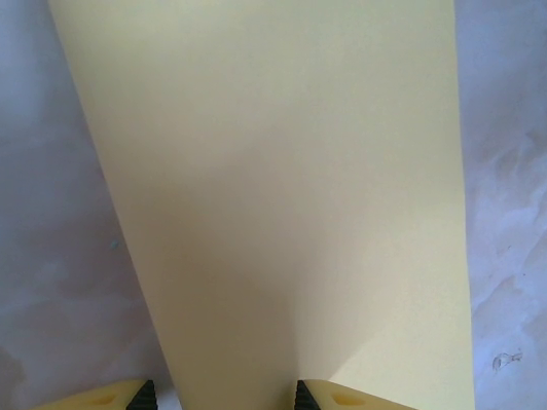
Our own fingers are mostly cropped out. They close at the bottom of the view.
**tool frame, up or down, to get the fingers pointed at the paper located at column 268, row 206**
up

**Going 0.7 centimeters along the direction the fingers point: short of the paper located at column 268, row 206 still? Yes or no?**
yes

